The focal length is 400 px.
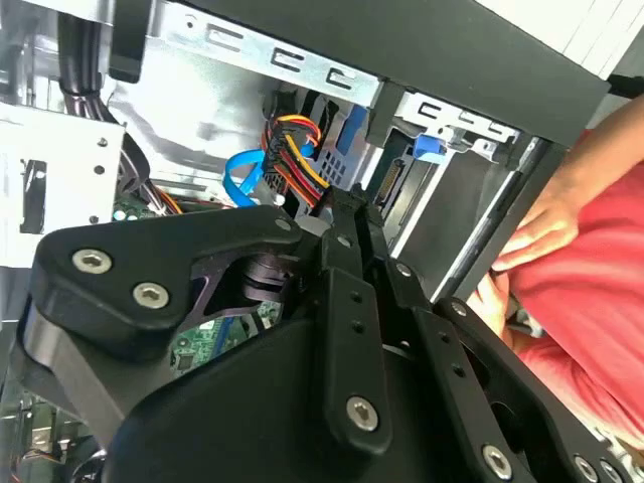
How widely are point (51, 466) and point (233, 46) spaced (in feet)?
1.26

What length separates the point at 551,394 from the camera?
3.76 inches

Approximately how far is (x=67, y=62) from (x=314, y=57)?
0.276 ft

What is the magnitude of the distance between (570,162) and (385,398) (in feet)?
2.01

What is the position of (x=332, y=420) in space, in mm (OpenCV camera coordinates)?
(2, 27, 59)

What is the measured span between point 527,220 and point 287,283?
45.0cm

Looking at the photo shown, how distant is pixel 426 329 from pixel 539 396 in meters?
0.03

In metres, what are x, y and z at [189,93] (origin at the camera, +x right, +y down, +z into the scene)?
(-0.095, -0.107, 0.289)

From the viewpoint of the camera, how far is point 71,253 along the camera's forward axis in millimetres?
69

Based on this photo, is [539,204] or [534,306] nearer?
[539,204]

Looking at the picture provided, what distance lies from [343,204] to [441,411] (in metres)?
0.09

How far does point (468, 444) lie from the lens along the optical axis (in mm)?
65

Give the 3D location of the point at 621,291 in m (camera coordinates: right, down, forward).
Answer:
(0.448, 0.077, 0.587)

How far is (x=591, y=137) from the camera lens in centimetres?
58.1

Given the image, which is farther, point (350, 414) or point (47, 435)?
point (47, 435)

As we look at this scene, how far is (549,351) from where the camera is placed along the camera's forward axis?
28.33 inches

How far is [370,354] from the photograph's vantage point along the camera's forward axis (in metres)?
0.08

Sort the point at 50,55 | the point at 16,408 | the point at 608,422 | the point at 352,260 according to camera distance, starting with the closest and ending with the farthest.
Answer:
the point at 352,260 < the point at 50,55 < the point at 16,408 < the point at 608,422

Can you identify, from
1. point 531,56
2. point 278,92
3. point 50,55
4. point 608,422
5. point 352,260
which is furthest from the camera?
point 608,422

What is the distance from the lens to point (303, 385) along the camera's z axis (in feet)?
0.23

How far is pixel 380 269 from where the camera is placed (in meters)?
0.13

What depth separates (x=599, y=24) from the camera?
0.42m
